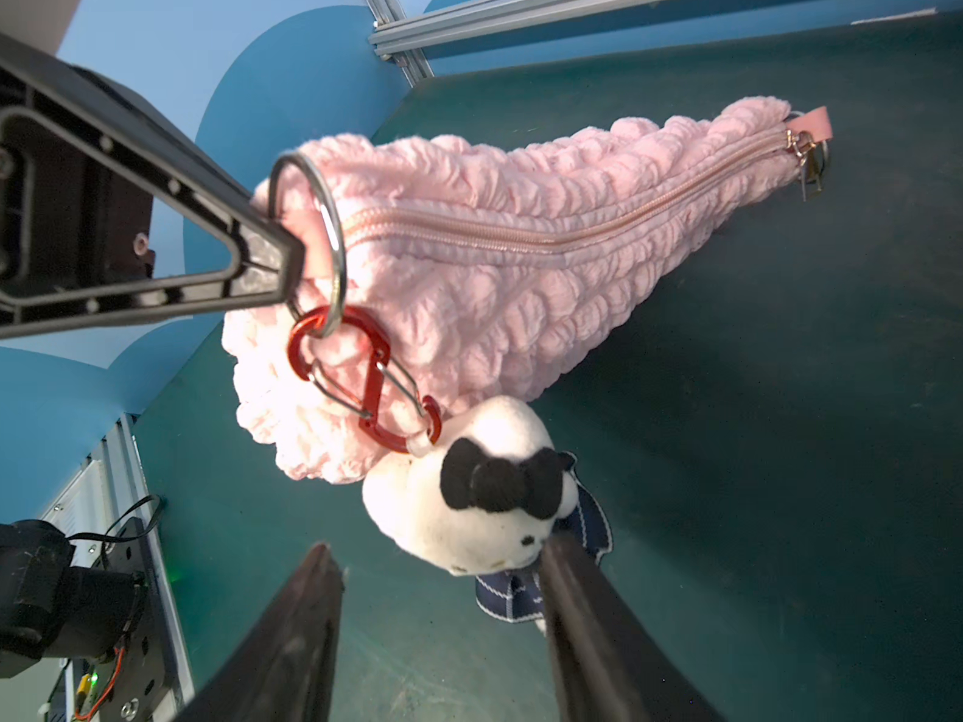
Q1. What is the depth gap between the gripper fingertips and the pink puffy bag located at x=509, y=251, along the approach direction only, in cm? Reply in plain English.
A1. The forward offset of the pink puffy bag located at x=509, y=251 from the gripper's fingertips along the gripper's pointing direction is 8.2 cm.

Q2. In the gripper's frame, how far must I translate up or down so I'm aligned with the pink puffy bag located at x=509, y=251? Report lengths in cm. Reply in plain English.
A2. In gripper coordinates, the vertical correction needed to align with the pink puffy bag located at x=509, y=251 is 4.9 cm up.

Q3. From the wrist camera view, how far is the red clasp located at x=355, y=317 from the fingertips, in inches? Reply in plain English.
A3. Distance from the claw tips to the red clasp located at x=355, y=317 is estimated at 2.6 in.

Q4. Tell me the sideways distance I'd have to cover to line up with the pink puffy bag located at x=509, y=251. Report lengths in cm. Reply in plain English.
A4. The left-right offset of the pink puffy bag located at x=509, y=251 with respect to the end effector is 2.9 cm to the right.

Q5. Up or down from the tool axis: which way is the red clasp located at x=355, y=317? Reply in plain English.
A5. In the gripper's own frame, pointing straight at the red clasp located at x=355, y=317 requires the gripper to move up.

